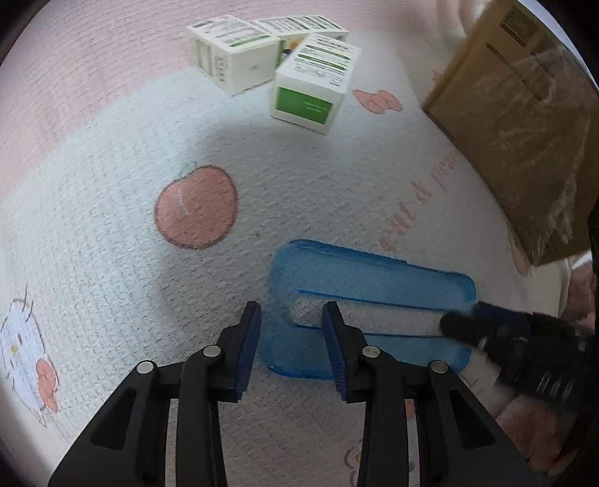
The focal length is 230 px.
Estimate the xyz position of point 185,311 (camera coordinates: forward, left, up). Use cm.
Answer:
(11.6, 6.4, -3.5)

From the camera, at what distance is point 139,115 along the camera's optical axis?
5.57 inches

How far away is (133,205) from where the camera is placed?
0.124m

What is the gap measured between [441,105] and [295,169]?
18.3 cm

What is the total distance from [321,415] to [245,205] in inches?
5.45

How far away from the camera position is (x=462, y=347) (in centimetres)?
13.8

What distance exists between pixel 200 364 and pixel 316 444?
10.4cm

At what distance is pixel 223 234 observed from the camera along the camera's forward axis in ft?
0.430

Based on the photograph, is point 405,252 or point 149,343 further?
point 405,252

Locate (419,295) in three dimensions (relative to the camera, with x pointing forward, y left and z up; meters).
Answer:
(0.142, -0.085, -0.032)

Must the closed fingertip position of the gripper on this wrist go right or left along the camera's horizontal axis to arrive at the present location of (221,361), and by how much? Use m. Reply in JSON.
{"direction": "left", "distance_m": 0.027}

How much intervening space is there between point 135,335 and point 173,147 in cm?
13.1

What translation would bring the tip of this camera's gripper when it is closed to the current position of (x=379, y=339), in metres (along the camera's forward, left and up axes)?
(0.000, -0.052, -0.022)

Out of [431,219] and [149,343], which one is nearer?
[149,343]

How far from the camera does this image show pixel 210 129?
14.7 centimetres

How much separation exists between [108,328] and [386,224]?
0.653 feet

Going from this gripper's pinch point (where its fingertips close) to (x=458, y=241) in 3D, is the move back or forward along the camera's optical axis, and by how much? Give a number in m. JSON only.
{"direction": "forward", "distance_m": 0.030}

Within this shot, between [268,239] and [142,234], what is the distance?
0.082 meters

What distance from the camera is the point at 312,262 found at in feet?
0.447

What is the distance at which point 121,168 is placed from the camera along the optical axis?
128 millimetres

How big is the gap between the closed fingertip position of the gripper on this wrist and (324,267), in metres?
0.030

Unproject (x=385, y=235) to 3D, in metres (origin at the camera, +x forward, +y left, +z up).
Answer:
(0.148, -0.059, 0.010)

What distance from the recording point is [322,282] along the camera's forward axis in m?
0.134

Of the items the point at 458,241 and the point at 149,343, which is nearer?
the point at 149,343

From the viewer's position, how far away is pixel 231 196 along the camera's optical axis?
0.451 ft
